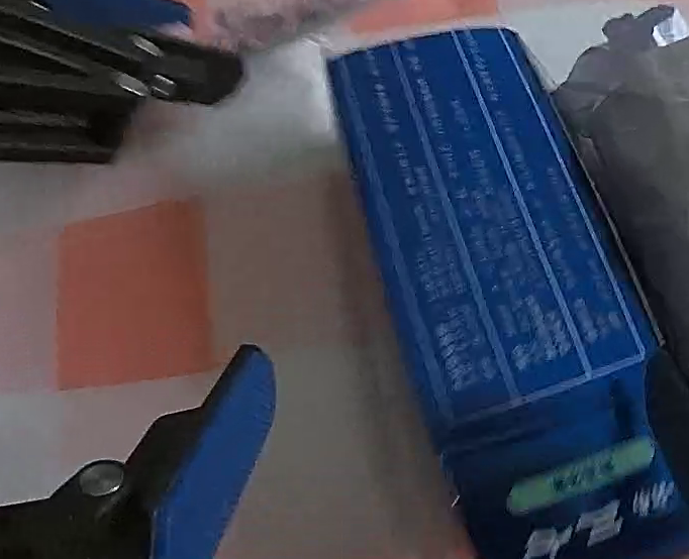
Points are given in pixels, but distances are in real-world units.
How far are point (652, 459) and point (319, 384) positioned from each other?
0.090m

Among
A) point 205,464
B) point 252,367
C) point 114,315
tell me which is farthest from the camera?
point 114,315

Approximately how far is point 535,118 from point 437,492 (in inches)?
4.05

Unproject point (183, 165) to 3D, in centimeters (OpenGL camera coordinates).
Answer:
(-5.6, 3.7, -20.5)

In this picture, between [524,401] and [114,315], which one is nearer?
[524,401]

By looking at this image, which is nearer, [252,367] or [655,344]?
[252,367]

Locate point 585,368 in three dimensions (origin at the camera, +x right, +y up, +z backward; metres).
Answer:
(0.053, -0.021, -0.131)

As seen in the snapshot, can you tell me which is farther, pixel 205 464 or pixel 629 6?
pixel 629 6

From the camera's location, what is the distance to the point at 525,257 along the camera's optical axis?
0.467 ft

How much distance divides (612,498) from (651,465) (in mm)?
11

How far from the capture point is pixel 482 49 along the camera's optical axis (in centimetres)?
16.3

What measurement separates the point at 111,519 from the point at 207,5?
21.4cm

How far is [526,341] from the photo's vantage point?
136 mm

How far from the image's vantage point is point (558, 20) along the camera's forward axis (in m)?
0.209

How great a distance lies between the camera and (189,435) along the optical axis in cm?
8.9

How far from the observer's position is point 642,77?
12.5 centimetres

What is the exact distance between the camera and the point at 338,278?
0.183 meters

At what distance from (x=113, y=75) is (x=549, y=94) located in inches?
4.49

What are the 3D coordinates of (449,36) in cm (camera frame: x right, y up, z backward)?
(2.9, 6.9, -16.6)

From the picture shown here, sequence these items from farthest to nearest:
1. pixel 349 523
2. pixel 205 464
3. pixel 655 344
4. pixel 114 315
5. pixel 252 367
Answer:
pixel 114 315 → pixel 349 523 → pixel 655 344 → pixel 252 367 → pixel 205 464

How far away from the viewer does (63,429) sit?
0.177 meters

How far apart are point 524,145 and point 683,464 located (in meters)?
0.093

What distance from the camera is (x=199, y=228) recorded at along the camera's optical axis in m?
0.195
